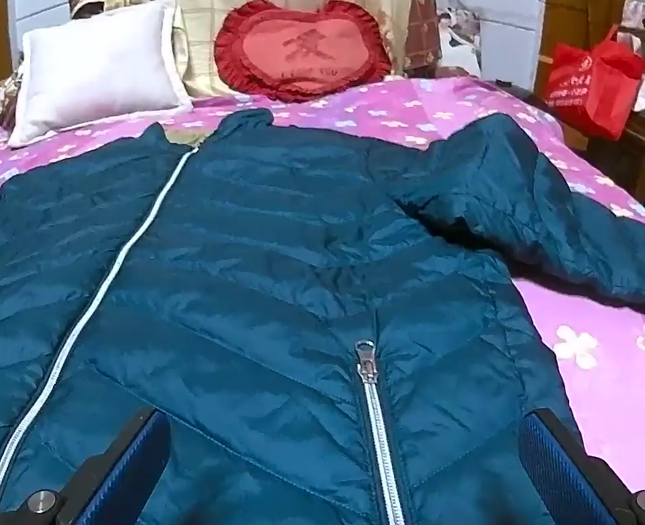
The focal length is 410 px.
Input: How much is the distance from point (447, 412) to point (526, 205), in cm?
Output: 19.3
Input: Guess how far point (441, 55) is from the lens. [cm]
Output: 104.5
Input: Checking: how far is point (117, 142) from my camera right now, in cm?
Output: 50.6
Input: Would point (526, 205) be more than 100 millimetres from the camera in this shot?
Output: yes
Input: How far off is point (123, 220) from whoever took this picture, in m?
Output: 0.352
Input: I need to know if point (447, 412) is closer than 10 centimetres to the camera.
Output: no
